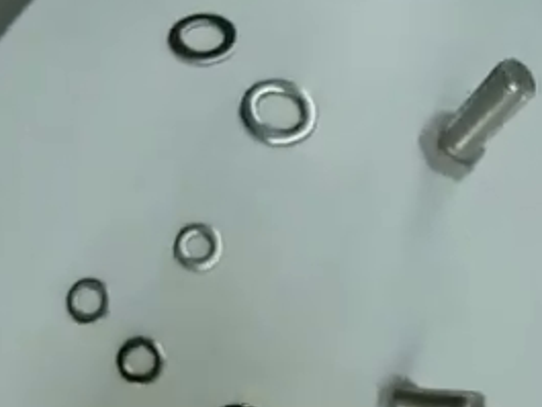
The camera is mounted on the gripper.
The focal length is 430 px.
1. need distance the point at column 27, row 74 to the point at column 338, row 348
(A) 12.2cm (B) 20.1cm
(B)
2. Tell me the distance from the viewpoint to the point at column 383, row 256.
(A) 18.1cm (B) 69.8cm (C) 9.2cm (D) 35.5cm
(A)
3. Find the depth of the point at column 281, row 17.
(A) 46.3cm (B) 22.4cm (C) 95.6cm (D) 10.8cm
(B)
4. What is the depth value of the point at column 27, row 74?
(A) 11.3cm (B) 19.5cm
(B)
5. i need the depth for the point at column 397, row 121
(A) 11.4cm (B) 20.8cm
(B)
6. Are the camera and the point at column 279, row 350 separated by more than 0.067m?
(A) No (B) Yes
(B)
